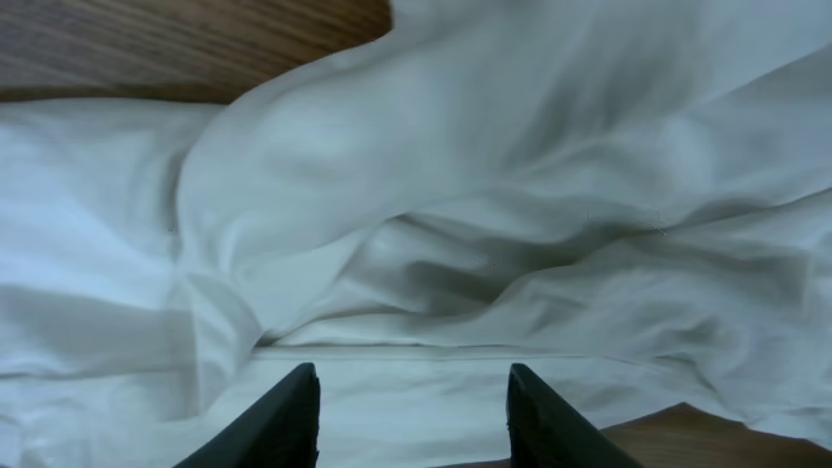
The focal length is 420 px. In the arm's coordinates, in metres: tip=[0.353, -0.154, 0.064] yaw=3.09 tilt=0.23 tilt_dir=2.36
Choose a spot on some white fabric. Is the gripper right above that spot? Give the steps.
White fabric: pixel (521, 186)
Going straight down, the gripper lands at: (382, 220)
Error right in the image ≈ 0.052 m
Error up in the image ≈ 0.009 m
Image right, in the arm's axes = (cos(yaw), sin(yaw)) = (cos(3.09), sin(3.09)) = (-0.999, 0.052)
Image up, in the arm's axes = (-sin(yaw), cos(yaw)) = (-0.052, -0.999)
Move = error right · image right + error up · image up = 0.052 · (-0.999, 0.052) + 0.009 · (-0.052, -0.999) = (-0.052, -0.006) m
Goal = tip + move = (0.353, -0.154) + (-0.052, -0.006) = (0.301, -0.160) m
Length of the move = √((-0.052)² + (-0.006)²) = 0.052 m
Lined up (within 0.02 m)? 0.052 ≥ 0.02, so no
